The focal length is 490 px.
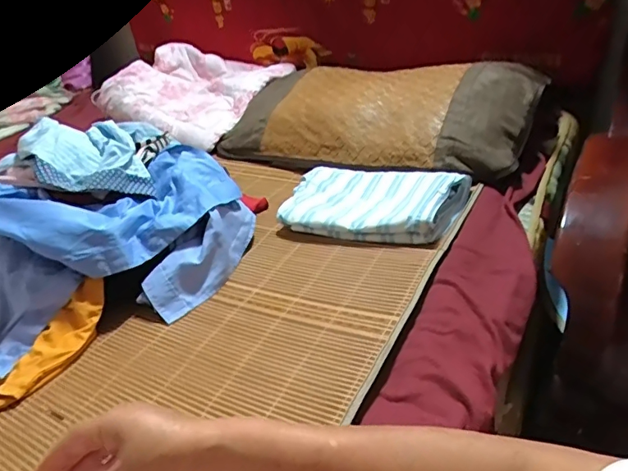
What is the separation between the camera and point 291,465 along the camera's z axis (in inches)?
13.55

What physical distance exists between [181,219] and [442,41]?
77.2 centimetres

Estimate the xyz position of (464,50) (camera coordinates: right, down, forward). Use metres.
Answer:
(0.332, -0.409, 1.091)

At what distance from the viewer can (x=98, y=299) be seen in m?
0.664

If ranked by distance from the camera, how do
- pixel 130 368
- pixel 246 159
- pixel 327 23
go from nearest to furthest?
1. pixel 130 368
2. pixel 246 159
3. pixel 327 23

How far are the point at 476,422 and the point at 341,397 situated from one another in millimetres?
136

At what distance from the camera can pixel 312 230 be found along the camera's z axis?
2.541ft

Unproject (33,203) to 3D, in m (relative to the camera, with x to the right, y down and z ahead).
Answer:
(-0.381, -0.043, 0.669)

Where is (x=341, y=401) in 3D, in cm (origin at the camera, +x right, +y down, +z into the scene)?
(2.8, 16.8, 50.0)

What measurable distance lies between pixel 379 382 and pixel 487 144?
47.3cm

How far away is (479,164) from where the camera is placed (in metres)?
0.793

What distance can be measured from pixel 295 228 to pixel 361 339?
0.277 m

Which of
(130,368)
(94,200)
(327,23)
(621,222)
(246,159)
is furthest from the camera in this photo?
(327,23)

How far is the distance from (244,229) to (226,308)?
0.516ft

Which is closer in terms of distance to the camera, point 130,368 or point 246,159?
point 130,368

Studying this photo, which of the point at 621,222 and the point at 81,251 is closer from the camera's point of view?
the point at 621,222

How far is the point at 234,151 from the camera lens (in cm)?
109.3

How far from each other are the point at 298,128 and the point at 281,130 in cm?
4.3

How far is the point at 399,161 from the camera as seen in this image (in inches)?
34.48

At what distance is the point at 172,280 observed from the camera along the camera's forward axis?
0.687m

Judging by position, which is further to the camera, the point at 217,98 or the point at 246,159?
the point at 217,98

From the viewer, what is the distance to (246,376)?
0.554 m

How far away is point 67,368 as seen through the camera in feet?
1.984
